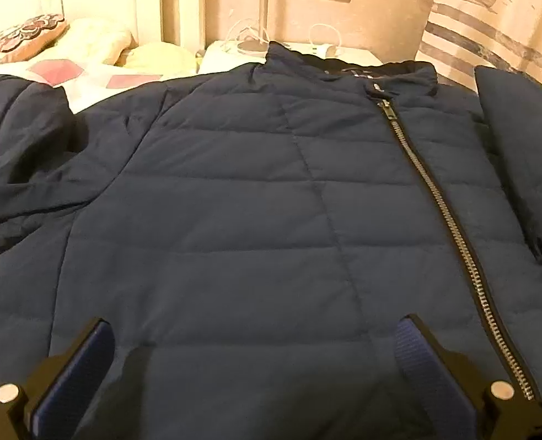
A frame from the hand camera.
Please identify which of the spot at pixel (240, 295) and the spot at pixel (202, 154) is nearest the camera.
=> Between the spot at pixel (240, 295) and the spot at pixel (202, 154), the one that comes first in depth is the spot at pixel (240, 295).
Is it the spot at pixel (251, 278) or the spot at pixel (432, 374) that's farther from the camera?
=> Given the spot at pixel (251, 278) and the spot at pixel (432, 374), the farther one from the lens is the spot at pixel (251, 278).
Estimate how far the spot at pixel (240, 295) lies from the spot at pixel (251, 278) in the physical scene.
=> The spot at pixel (251, 278) and the spot at pixel (240, 295) are 1.0 cm apart.
If you measured straight from the spot at pixel (432, 374) to the spot at pixel (202, 154) with a ruler, what would you get?
=> The actual distance between the spot at pixel (432, 374) and the spot at pixel (202, 154) is close to 17.7 cm.
For the spot at pixel (43, 119) and the spot at pixel (189, 281), which is farther from the camera?
=> Of the spot at pixel (43, 119) and the spot at pixel (189, 281), the more remote from the camera is the spot at pixel (43, 119).
In this picture, how far from the camera is the spot at pixel (532, 345)?
=> The depth of the spot at pixel (532, 345) is 12.4 cm.
The spot at pixel (189, 281) from the spot at pixel (43, 119), distance?
=> The distance from the spot at pixel (189, 281) to the spot at pixel (43, 119) is 15.6 cm.
